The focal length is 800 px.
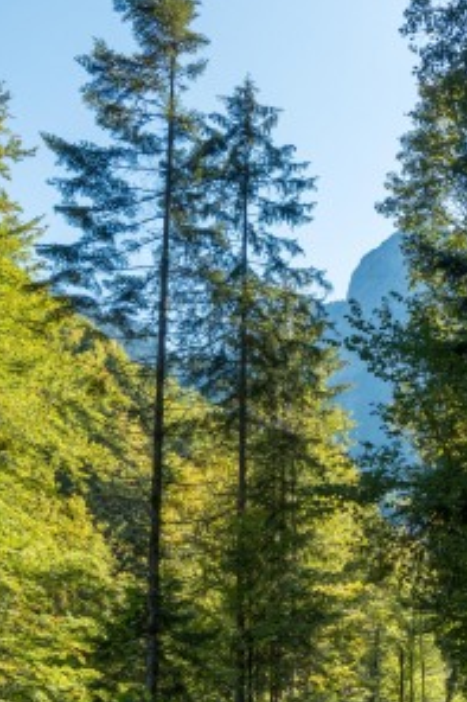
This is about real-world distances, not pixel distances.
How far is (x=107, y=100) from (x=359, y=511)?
9635mm

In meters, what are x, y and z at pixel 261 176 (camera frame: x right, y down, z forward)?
(0.74, -4.09, 20.05)

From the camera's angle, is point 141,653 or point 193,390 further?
point 193,390

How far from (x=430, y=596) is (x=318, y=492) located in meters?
3.43

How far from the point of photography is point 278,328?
19912 mm

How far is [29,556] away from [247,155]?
11447 mm

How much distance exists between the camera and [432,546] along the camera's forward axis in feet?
49.7

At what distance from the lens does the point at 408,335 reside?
1478 cm

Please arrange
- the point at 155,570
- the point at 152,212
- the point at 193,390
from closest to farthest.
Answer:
1. the point at 155,570
2. the point at 152,212
3. the point at 193,390

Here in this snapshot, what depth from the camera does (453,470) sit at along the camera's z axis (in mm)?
14067

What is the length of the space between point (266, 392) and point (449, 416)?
533 cm

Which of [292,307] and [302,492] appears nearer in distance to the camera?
[302,492]

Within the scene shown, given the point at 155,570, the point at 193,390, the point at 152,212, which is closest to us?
the point at 155,570

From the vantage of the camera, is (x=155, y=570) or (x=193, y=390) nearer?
(x=155, y=570)

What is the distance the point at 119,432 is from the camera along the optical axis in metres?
24.3

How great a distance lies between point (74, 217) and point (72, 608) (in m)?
9.13

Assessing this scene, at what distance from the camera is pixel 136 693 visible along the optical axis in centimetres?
1300

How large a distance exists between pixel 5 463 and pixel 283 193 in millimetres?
9508

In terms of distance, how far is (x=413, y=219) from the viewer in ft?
75.4

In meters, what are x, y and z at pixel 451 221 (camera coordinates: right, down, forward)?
(6.08, -3.53, 22.40)

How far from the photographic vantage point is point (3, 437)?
1459cm

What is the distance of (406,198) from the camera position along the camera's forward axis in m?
23.0

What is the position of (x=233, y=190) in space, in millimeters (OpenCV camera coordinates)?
(59, -3695, 19773)
